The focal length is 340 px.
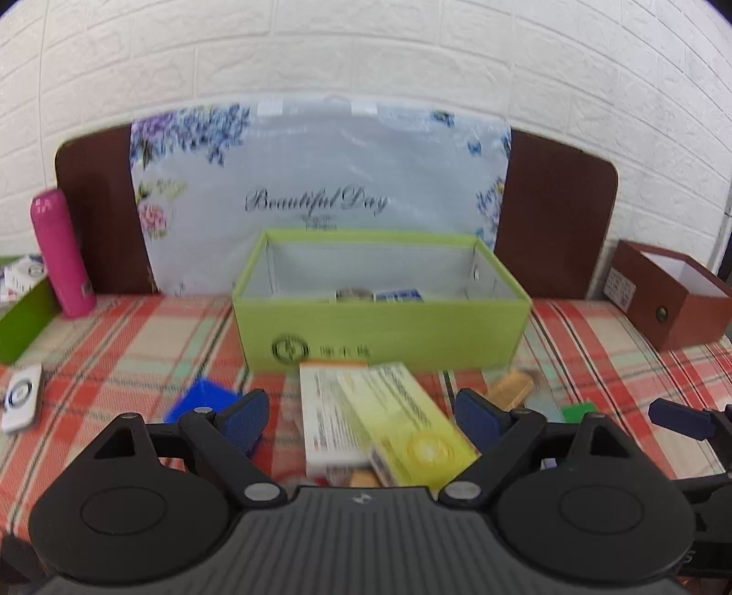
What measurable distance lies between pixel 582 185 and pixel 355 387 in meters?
0.425

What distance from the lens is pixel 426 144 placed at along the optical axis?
36.4 centimetres

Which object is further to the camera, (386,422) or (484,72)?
(484,72)

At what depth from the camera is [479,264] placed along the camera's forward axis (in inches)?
16.39

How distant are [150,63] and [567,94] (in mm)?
562

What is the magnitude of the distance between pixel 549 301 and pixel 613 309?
5.34 inches

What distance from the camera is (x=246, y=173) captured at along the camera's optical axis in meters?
0.365

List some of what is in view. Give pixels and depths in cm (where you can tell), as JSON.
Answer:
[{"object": "brown box", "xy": [668, 298]}, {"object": "yellow carton", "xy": [406, 430], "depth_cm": 23.2}, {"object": "white-orange carton", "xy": [327, 412], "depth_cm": 26.3}, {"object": "green tray", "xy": [20, 320]}, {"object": "pink bottle", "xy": [62, 254]}, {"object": "blue packet", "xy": [398, 295]}]

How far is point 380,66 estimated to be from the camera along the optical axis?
328 mm

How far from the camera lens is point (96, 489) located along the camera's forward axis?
4.7 cm

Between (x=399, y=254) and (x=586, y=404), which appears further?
(x=399, y=254)

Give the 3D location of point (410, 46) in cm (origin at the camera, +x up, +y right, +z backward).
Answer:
(31.3, 5.8, -31.3)

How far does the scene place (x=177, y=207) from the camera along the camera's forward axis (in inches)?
14.80

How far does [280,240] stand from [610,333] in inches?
19.10

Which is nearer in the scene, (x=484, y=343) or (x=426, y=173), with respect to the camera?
(x=484, y=343)

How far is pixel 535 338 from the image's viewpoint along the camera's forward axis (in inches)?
15.57

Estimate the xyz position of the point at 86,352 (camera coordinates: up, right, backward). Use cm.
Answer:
(-5.3, -34.3, -31.9)

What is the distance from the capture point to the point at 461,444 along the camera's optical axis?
226 mm
